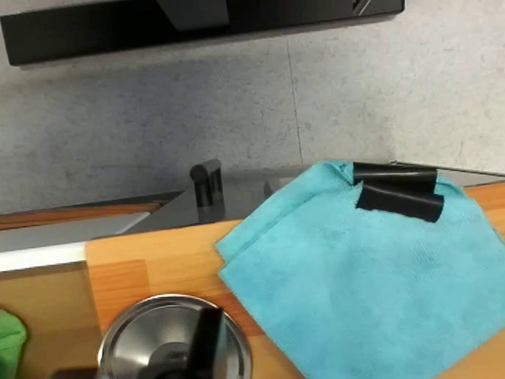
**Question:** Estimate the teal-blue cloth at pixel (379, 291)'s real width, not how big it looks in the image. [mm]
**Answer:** About 155 millimetres

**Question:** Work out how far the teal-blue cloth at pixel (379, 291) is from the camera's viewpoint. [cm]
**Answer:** About 35.1 centimetres

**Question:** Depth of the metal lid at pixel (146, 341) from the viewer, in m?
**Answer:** About 0.353 metres

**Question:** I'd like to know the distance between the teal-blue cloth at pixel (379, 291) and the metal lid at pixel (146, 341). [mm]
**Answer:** About 155 millimetres

